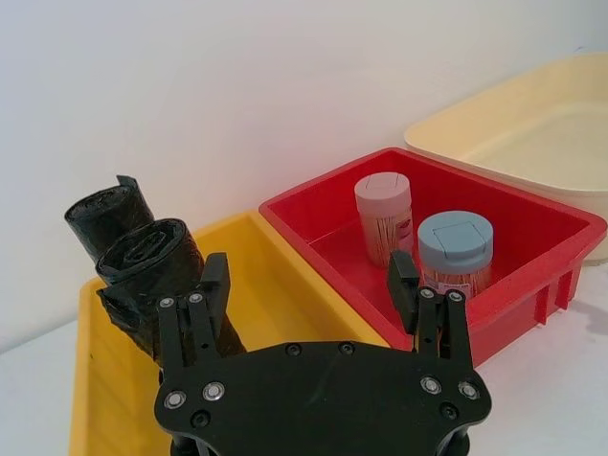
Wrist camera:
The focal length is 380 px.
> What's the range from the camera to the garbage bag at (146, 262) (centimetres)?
17.0
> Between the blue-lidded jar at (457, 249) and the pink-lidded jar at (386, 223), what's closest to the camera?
blue-lidded jar
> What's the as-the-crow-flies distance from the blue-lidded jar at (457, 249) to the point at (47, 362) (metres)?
0.410
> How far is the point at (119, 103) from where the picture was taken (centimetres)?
35.2
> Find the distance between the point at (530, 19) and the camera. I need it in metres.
0.568
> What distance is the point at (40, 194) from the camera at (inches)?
14.0
